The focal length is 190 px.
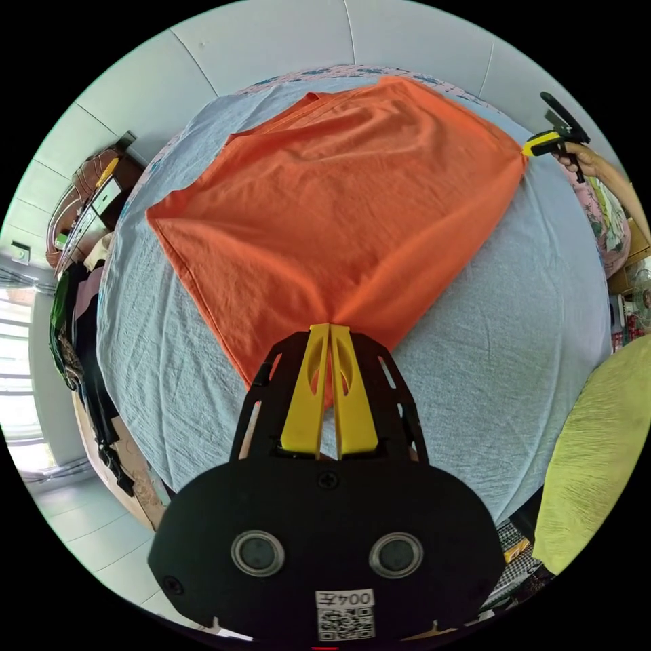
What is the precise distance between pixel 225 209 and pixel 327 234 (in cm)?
18.7

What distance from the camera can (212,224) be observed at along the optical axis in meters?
0.237

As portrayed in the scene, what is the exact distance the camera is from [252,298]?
227 mm

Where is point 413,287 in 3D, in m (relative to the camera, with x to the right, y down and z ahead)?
(0.101, -0.049, 0.208)

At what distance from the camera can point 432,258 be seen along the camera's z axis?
0.683ft

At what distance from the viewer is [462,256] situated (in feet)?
0.678

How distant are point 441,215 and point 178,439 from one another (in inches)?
22.46

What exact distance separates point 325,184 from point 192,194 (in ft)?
0.904

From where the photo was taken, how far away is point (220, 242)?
23.4cm

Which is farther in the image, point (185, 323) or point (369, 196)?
point (185, 323)

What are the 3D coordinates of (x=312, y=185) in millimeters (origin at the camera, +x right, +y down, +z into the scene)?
(-23, -215, 237)

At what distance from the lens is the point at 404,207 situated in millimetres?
220

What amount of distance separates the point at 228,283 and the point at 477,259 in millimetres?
352

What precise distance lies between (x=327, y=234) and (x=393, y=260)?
0.294 feet

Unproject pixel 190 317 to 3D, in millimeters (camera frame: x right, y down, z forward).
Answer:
(-224, -21, 266)

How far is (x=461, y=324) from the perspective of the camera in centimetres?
21.5

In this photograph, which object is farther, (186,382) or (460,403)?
(186,382)

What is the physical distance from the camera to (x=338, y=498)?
0.042m

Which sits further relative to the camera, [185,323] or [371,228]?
[185,323]

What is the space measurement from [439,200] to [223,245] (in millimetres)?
322

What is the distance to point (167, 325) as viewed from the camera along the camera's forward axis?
0.272 metres
